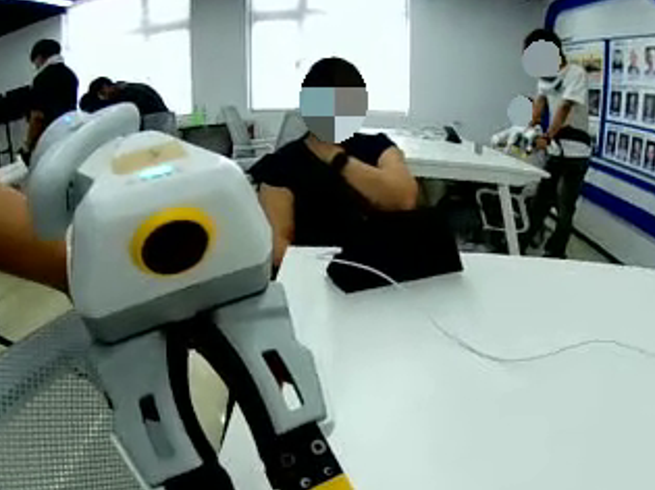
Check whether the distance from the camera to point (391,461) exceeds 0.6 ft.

yep

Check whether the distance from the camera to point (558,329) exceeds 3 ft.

nope

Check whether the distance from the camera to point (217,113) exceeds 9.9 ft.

yep

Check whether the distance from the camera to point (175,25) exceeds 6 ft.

yep

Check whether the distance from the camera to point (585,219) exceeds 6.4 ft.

yep

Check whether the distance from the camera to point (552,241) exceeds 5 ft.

yep

